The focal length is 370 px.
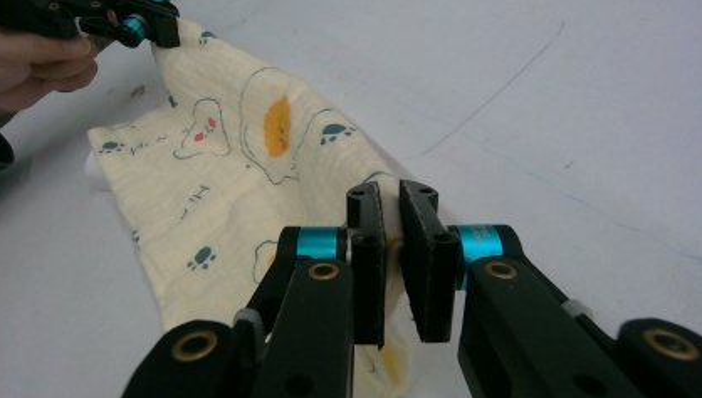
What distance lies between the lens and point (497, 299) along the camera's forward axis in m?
0.061

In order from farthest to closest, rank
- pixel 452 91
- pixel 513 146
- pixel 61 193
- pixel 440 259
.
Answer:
pixel 61 193
pixel 452 91
pixel 513 146
pixel 440 259

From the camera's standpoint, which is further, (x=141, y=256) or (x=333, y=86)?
(x=333, y=86)

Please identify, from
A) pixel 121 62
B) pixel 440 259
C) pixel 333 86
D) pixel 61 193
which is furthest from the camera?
pixel 121 62

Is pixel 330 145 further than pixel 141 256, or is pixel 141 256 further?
pixel 141 256

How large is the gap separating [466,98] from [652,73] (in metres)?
0.083

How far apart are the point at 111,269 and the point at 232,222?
0.090 metres

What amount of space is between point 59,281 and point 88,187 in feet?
0.280

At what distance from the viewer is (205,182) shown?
23.0 cm

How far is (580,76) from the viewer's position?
182 mm

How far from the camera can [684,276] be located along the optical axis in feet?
0.398

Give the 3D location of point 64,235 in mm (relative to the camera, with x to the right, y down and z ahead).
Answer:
(-209, 27, 264)

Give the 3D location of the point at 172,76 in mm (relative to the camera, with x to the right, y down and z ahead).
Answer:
(-132, -91, 269)

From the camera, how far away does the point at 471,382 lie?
0.072m

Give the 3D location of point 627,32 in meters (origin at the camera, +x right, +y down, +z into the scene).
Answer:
(0.143, -0.086, 0.187)

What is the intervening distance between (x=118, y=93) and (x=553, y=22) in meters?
0.393

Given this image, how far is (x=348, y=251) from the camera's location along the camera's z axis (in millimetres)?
84

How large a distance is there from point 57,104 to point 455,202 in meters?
0.475

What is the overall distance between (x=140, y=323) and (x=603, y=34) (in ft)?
0.950

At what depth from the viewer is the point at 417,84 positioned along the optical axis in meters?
0.220

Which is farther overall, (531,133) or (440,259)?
(531,133)

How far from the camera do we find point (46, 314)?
0.223 metres

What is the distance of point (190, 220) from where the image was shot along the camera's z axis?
0.706 feet
